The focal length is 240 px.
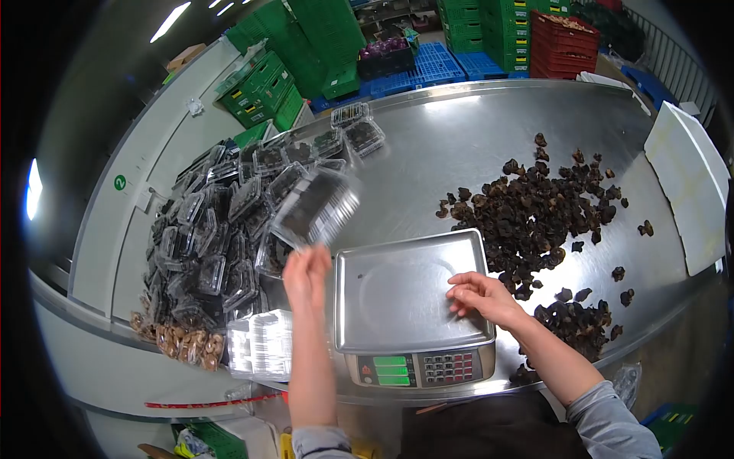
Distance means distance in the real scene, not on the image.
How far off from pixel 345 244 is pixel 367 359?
0.337 metres

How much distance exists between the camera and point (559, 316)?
437mm

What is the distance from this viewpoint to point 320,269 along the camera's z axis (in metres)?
0.411

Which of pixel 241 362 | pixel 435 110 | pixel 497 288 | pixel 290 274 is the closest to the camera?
pixel 497 288

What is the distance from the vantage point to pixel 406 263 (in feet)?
1.701

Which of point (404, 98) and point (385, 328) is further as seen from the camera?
point (404, 98)

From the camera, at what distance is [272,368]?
475mm

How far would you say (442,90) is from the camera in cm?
91.3

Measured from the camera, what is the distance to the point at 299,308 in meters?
0.344

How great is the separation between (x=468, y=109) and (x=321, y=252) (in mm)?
835

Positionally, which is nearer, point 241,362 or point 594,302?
point 594,302

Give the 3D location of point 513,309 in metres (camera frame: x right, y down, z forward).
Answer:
(0.190, 0.117, 0.303)

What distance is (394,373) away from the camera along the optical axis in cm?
46.8

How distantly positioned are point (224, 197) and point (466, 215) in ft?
2.958

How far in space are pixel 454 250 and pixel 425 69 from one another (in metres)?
2.775

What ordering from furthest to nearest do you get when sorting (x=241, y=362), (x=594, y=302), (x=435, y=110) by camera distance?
(x=435, y=110) → (x=241, y=362) → (x=594, y=302)

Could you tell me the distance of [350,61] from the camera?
2.318 meters

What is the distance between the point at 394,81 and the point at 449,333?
277.9 cm

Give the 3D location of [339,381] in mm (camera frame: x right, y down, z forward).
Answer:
(-147, 471, 622)

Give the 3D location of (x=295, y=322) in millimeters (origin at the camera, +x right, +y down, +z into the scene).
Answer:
(-147, 146, 339)

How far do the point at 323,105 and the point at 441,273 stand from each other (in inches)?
115.66

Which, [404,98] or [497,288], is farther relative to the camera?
[404,98]

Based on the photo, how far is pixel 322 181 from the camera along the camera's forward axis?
1.552 feet
